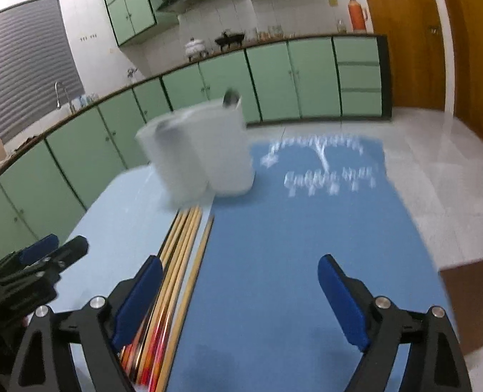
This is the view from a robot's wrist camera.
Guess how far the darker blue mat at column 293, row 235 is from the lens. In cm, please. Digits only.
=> 22.7
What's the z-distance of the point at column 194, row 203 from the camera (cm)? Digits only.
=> 32.0
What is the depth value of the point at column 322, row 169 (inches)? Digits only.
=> 12.2
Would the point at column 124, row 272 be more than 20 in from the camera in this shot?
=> no
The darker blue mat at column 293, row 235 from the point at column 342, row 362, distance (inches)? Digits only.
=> 5.5
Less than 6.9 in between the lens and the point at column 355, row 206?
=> no
